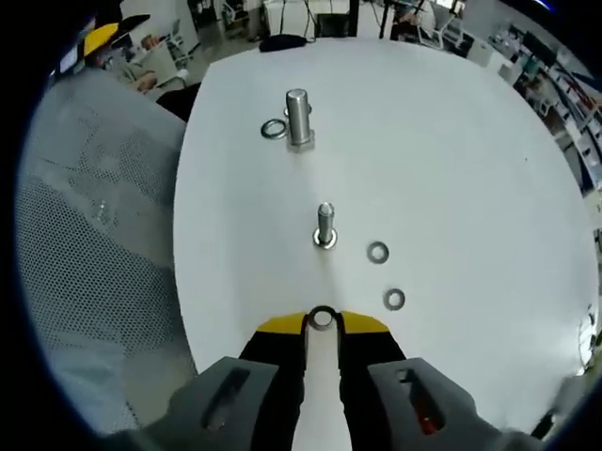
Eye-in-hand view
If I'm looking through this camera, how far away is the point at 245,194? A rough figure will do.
It's about 190 millimeters away.
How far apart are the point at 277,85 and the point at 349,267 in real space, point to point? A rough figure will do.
They're about 291 millimeters apart.
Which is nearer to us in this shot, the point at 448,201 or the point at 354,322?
The point at 354,322 is nearer the lens.
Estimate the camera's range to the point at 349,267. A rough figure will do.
Somewhere near 163 millimeters.
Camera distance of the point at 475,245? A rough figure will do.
Depth: 163 millimeters.
